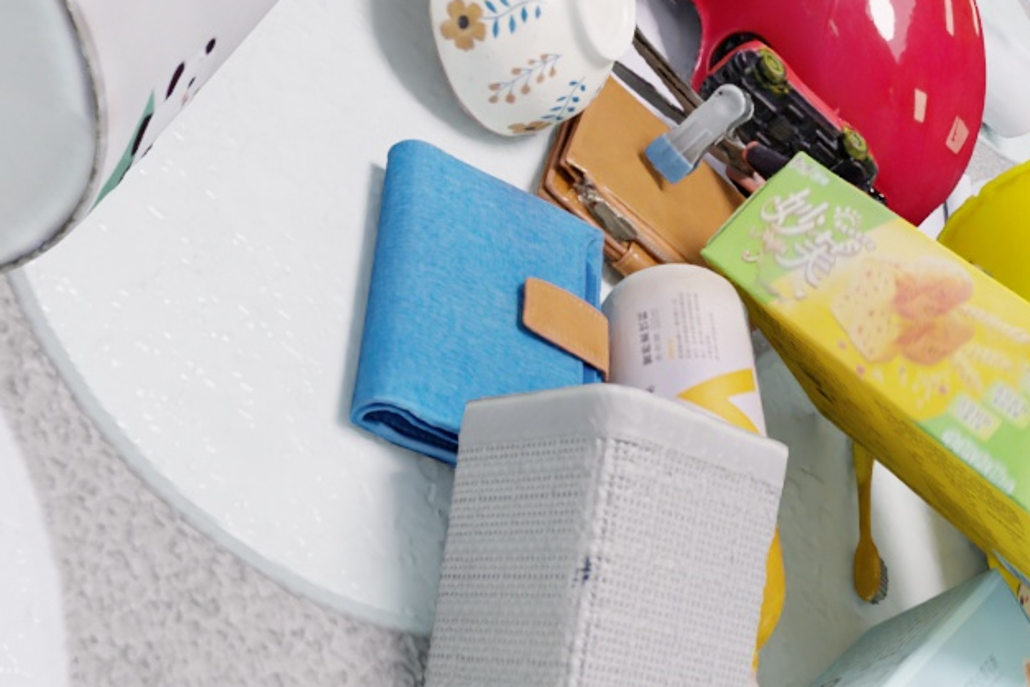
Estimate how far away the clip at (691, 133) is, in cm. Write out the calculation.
Edge pixels: (656, 171), (745, 93)
Physical size ~ 5.7 cm
Size in the image = sqrt((745 - 656)**2 + (171 - 93)**2) = 118 px
Focal length ~ 1510 px
Depth = focal length * physical size / size in the image = 1510 * 5.7 / 118 = 72.9 cm
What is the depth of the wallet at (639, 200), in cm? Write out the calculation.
Edge pixels: (574, 117), (700, 265)
Physical size ~ 9.6 cm
Size in the image = sqrt((700 - 574)**2 + (265 - 117)**2) = 194 px
Depth = focal length * physical size / size in the image = 1510 * 9.6 / 194 = 74.7 cm
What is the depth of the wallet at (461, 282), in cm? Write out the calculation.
Edge pixels: (449, 154), (449, 464)
Physical size ~ 12.3 cm
Size in the image = 464 - 154 = 310 px
Depth = focal length * physical size / size in the image = 1510 * 12.3 / 310 = 59.9 cm
